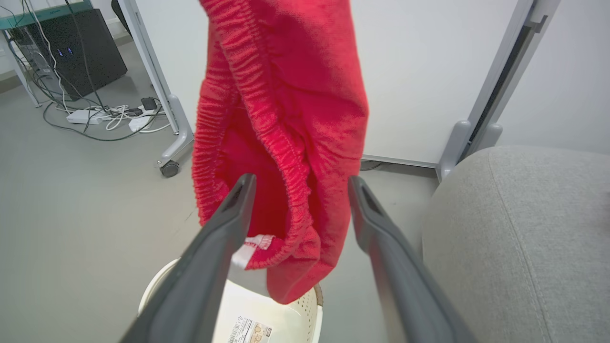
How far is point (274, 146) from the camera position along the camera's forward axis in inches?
4.30

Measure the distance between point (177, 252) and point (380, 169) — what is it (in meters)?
0.699

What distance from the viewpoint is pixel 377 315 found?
500mm

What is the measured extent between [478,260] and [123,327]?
0.701 meters

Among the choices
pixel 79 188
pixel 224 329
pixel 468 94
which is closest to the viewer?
pixel 224 329

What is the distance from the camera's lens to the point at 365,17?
533 mm

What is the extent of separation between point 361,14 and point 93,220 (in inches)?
38.67

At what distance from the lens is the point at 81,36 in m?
1.416

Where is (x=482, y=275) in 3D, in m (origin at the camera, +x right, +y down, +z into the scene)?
(0.214, 0.127, 0.268)

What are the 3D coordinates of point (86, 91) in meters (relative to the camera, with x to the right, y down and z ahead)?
(-1.402, -0.506, 1.447)

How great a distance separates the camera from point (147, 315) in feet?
0.173

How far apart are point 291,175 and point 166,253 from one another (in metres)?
0.672

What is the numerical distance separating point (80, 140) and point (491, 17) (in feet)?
5.251

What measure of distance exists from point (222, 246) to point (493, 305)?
30.8 centimetres

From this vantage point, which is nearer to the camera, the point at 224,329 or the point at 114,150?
the point at 224,329

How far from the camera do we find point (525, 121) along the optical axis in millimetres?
582

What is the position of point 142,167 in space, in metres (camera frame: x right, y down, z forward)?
(-0.631, -0.006, 0.904)

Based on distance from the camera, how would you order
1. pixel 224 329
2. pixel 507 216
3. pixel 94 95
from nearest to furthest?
pixel 507 216 < pixel 224 329 < pixel 94 95

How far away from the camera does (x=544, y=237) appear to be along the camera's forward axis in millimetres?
242

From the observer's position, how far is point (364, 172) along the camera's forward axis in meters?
0.841

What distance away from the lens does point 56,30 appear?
47.15 inches

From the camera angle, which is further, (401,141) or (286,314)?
(401,141)

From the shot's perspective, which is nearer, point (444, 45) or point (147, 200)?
point (444, 45)
